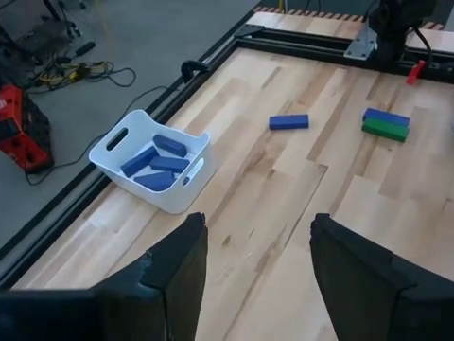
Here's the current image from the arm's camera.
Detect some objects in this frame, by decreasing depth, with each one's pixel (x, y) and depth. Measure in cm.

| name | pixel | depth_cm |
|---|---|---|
| white plastic bin | [134, 133] | 60.4 |
| blue block | [143, 159] | 58.9 |
| blue block | [290, 121] | 58.6 |
| blue block | [178, 149] | 58.4 |
| blue block | [159, 163] | 58.1 |
| blue block | [371, 113] | 55.7 |
| blue block | [162, 181] | 54.7 |
| green block | [374, 126] | 53.8 |

